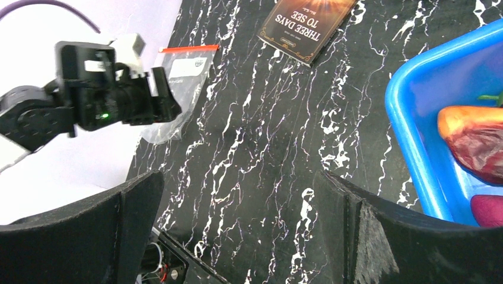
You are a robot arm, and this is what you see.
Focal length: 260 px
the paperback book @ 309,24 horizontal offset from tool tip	right: 121 millimeters
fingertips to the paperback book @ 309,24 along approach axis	381 millimeters
